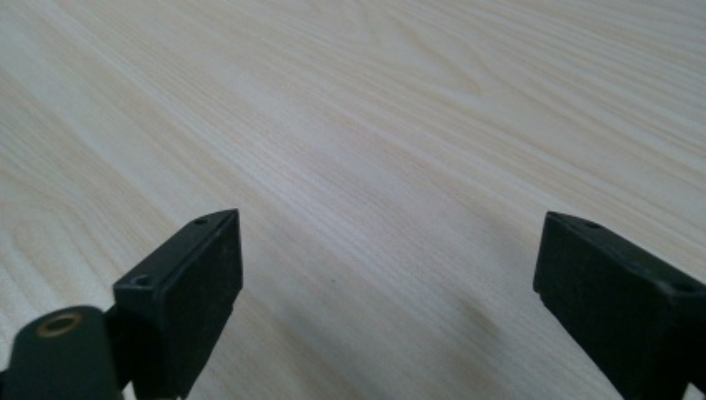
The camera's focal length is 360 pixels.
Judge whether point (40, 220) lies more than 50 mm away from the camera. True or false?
True

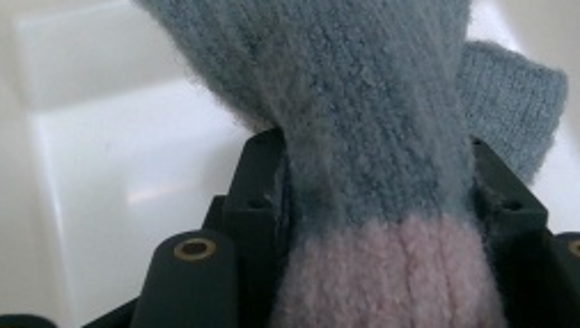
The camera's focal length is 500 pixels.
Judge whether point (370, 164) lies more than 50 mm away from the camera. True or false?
True

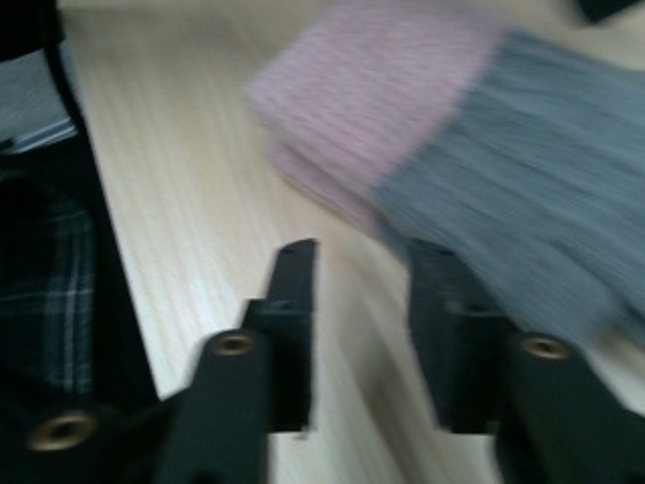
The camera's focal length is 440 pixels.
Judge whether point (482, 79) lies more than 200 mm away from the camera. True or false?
False

